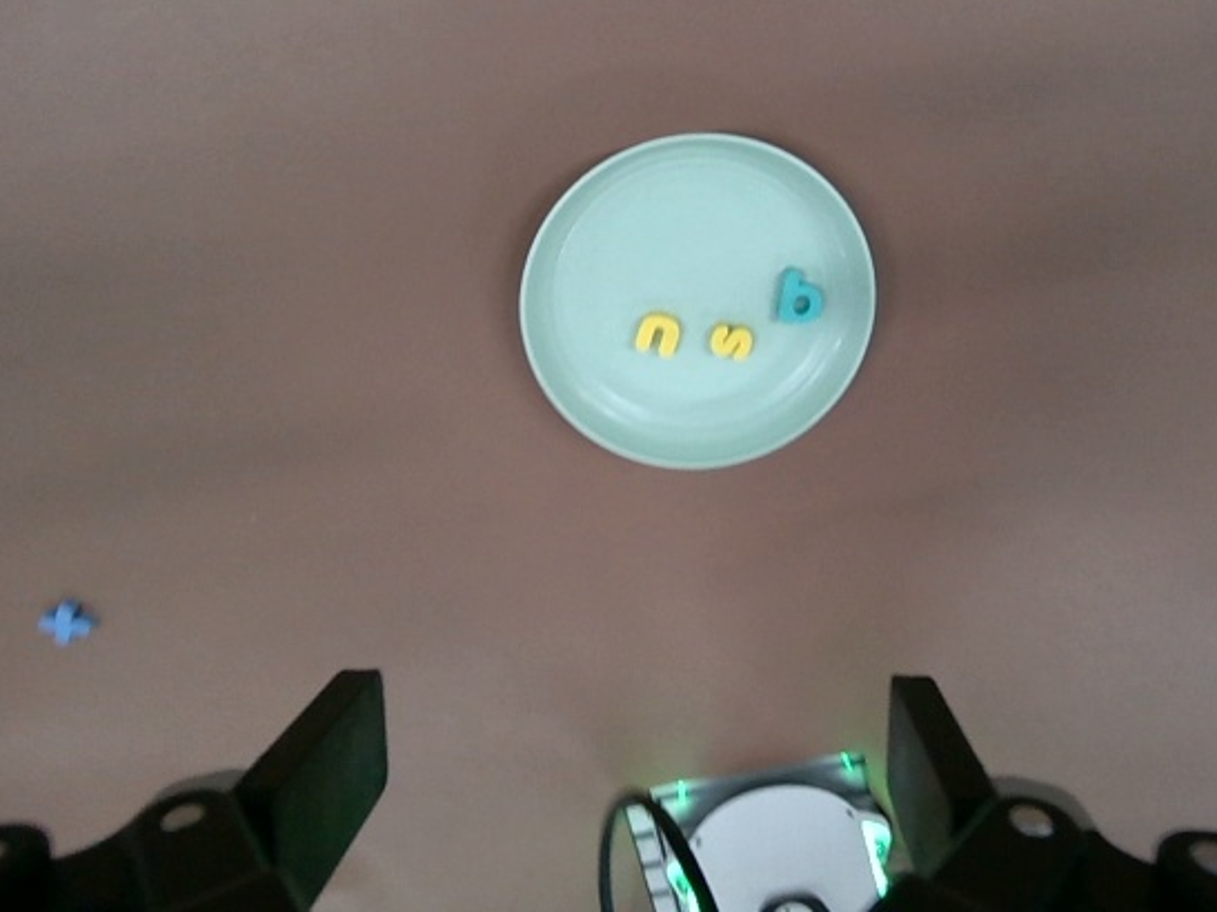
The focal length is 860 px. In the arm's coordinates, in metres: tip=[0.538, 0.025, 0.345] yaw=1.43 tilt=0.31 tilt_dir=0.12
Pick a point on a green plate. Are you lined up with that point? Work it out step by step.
Green plate: pixel (652, 212)
Spot straight below the gripper: (623, 238)
Offset right in the image ≈ 0.017 m
Offset up in the image ≈ 0.015 m
Image right, in the arm's axes = (cos(yaw), sin(yaw)) = (cos(1.43), sin(1.43)) = (0.140, 0.990)
Image up, in the arm's axes = (-sin(yaw), cos(yaw)) = (-0.990, 0.140)
Move = offset right × image right + offset up × image up = 0.017 × (0.140, 0.990) + 0.015 × (-0.990, 0.140) = (-0.012, 0.019) m
Target = tip + move = (0.538, 0.025) + (-0.012, 0.019) = (0.526, 0.044) m
Length of the move = √((-0.012)² + 0.019²) = 0.022 m
Lined up (within 0.02 m)? 0.022 ≥ 0.02, so no
